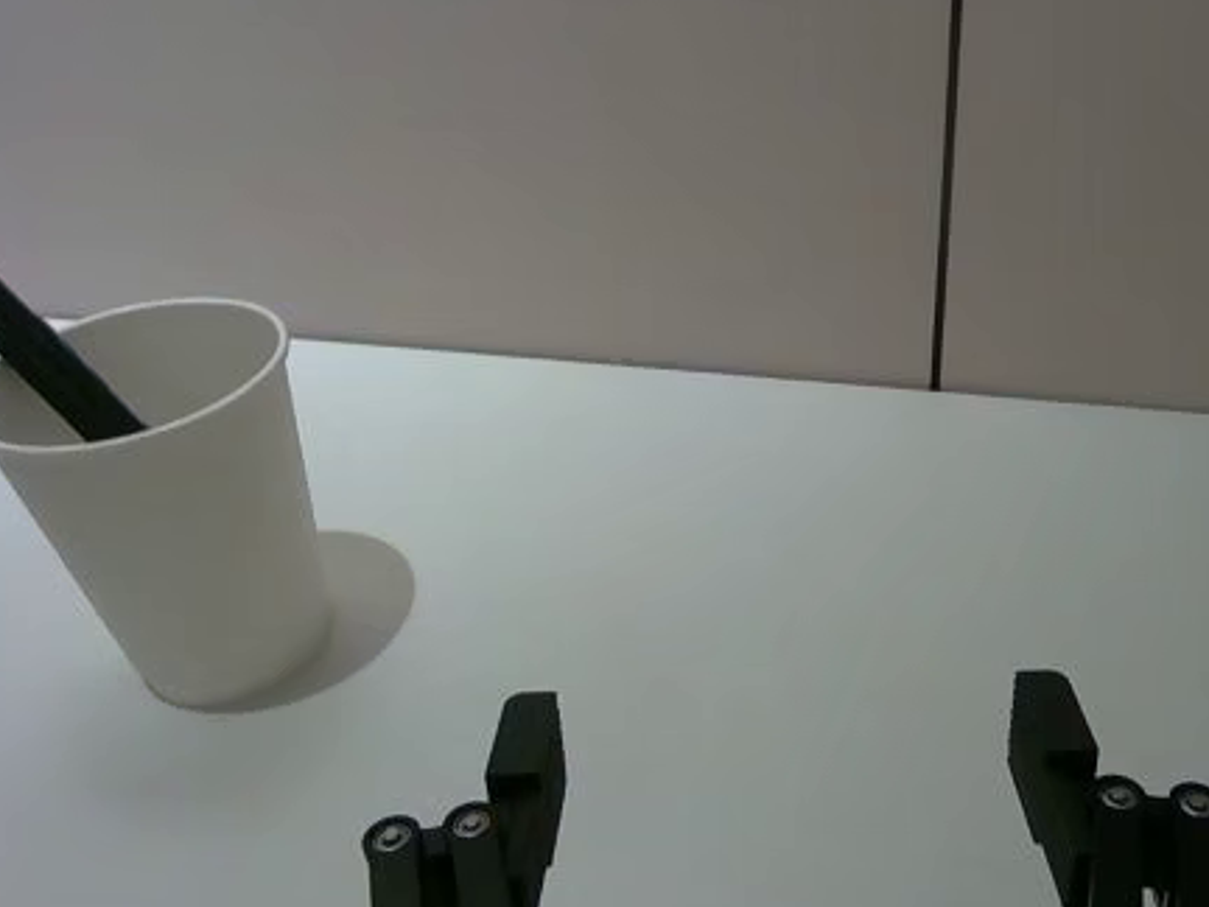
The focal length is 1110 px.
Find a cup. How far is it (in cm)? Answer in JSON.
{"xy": [180, 524], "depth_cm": 31.6}
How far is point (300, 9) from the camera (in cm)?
47.0
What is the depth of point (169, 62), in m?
0.495
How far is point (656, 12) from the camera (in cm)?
44.3
